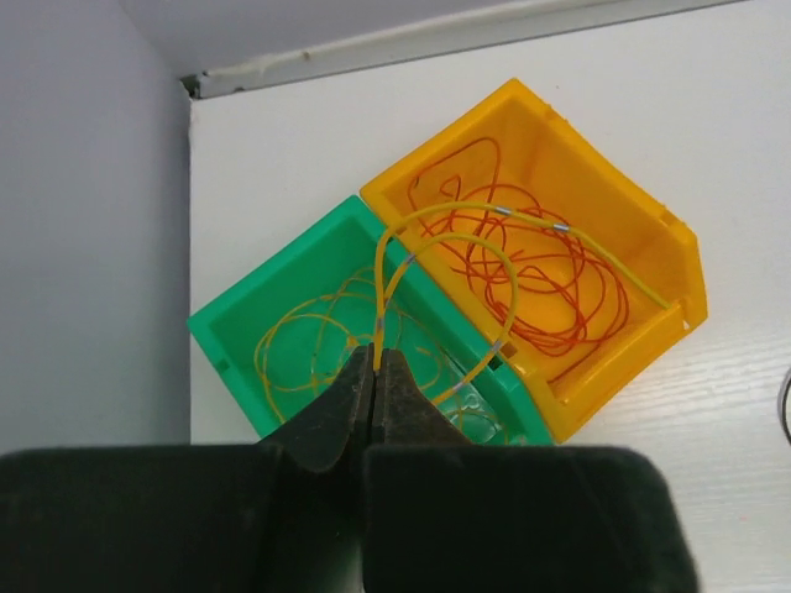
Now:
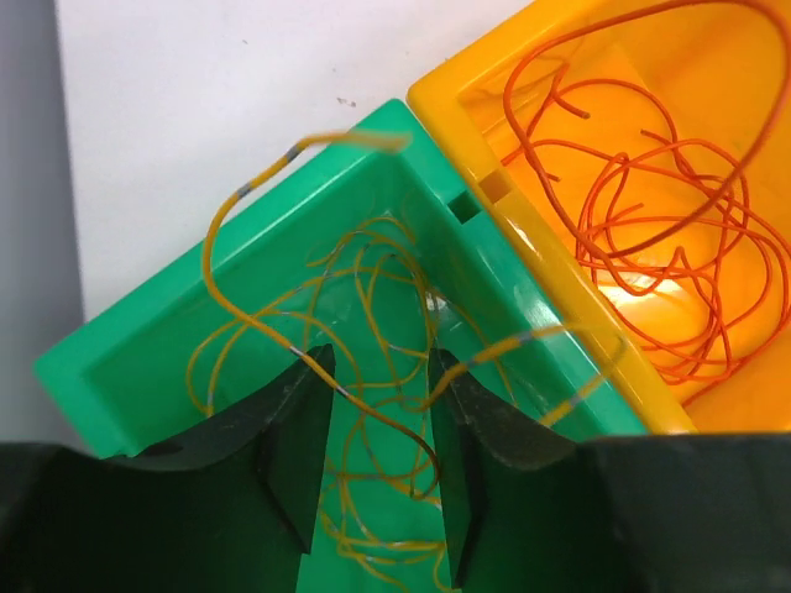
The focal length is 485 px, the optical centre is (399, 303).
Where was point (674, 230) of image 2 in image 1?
[542, 263]
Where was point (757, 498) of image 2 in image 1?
on the gripper
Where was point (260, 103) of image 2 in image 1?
[301, 214]
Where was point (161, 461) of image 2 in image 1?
on the gripper
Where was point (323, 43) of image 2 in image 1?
[335, 181]
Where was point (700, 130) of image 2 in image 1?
[551, 206]
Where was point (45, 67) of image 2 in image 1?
[188, 207]
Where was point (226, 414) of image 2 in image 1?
on the gripper
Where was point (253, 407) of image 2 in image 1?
on the gripper
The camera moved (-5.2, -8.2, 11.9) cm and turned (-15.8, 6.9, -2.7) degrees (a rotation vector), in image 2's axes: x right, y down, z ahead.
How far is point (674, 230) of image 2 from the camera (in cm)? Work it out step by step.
Match in image 1: (542, 263)
Lens distortion: small
Without the rotation = (542, 263) rotated by (15.8, -6.9, 2.7) degrees = (492, 131)
Parallax in x = 492 - 674 = -182 px
Pixels from centre = 492 - 399 = 93 px
Depth = (focal length × move right - pixels from centre × move ahead) / parallax = (485 × (-5.2) - 93 × 11.9) / (-182) = (-2522 - 1106.7) / (-182) = -3628.7 / (-182) = 19.9 cm
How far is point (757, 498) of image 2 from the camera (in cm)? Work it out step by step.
Match in image 1: it moves with the camera, so can't triangulate
Estimated depth ≈ 3.1 cm
